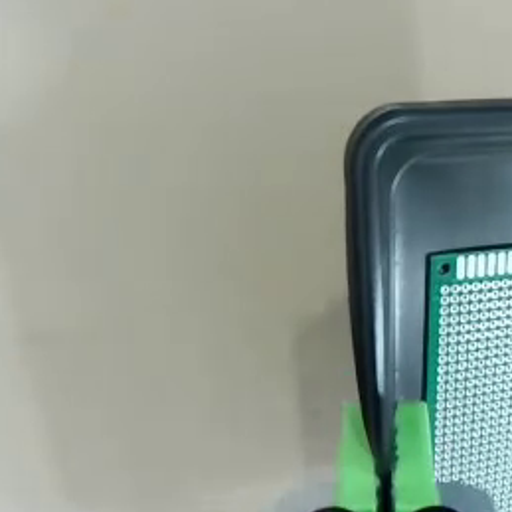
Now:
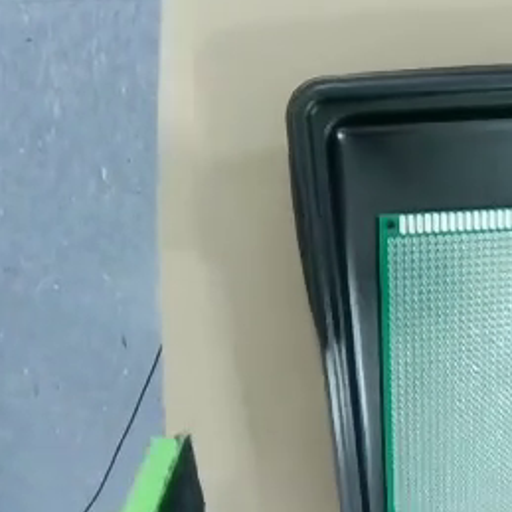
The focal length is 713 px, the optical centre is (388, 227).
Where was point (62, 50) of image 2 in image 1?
out of view
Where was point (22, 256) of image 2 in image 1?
out of view
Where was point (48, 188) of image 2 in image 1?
out of view
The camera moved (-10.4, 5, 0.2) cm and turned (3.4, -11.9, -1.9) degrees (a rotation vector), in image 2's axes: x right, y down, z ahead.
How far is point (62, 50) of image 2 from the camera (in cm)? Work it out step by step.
Same point in image 1: out of view, so can't triangulate
Depth: about 95.9 cm
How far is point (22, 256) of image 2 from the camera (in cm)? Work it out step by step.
Same point in image 1: out of view, so can't triangulate
Depth: about 100.4 cm
